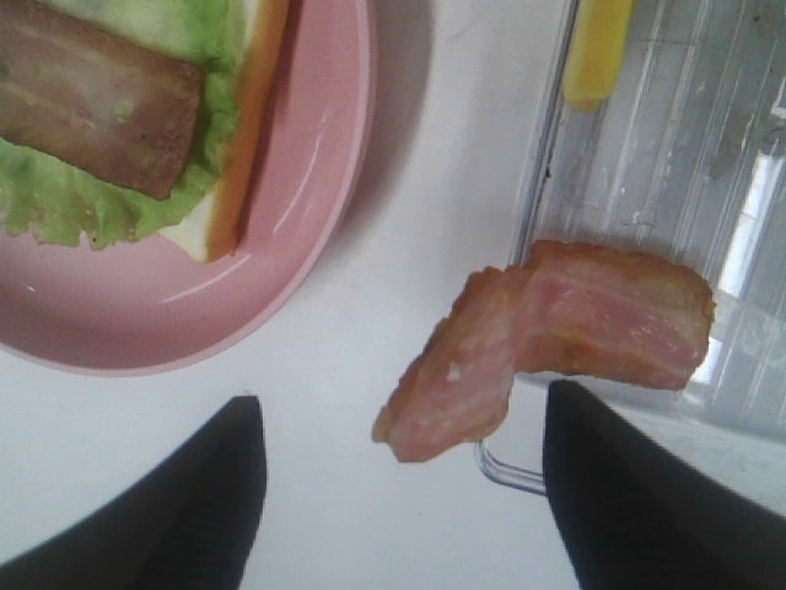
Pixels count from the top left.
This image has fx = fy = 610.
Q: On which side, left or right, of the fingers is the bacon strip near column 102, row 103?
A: left
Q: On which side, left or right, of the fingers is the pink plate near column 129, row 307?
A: left
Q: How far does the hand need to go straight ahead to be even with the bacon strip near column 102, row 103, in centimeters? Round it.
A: 9 centimeters
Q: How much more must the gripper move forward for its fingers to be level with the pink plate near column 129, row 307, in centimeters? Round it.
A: 11 centimeters
